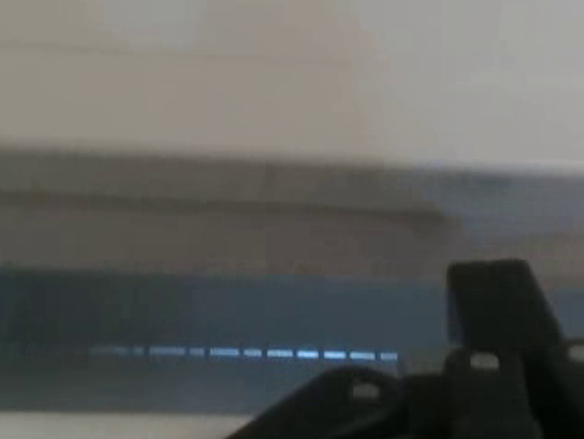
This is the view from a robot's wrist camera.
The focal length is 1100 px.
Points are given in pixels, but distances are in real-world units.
Report the point-to-point distance between the spot at (295, 264) and the spot at (432, 22). Write numbers in words.

two inches

Judge whether the spot at (432, 22) lies more than 20 inches away from the camera.

no

Is the spot at (493, 311) or the spot at (341, 136) the nearer one?

the spot at (493, 311)

Where along the depth axis is the spot at (370, 233), counting from the camera? Write numbers in words.

eight inches

Quick one: depth of the spot at (160, 161)? Write numbers in words.

seven inches

